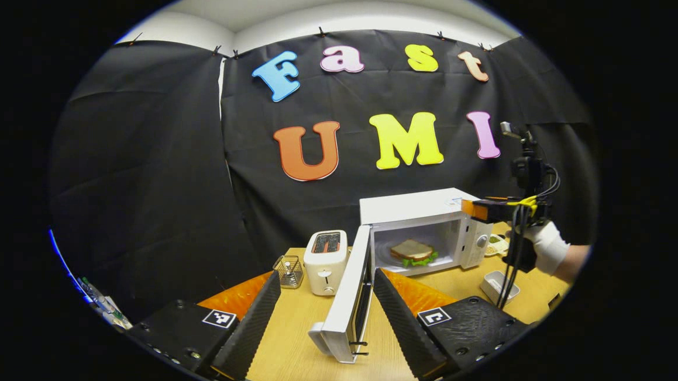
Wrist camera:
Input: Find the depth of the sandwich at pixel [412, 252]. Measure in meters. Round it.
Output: Somewhere near 0.53 metres.
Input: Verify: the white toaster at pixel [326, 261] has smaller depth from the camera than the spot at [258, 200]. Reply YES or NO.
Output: YES.
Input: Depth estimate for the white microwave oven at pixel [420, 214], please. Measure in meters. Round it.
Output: I'd say 0.45 metres.
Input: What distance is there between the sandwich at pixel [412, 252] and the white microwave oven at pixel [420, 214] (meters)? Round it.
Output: Somewhere around 0.17 metres.
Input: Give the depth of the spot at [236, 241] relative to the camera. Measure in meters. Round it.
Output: It's about 0.75 metres away.
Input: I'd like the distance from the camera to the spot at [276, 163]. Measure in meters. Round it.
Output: The camera is 0.80 metres from the spot at [276, 163].
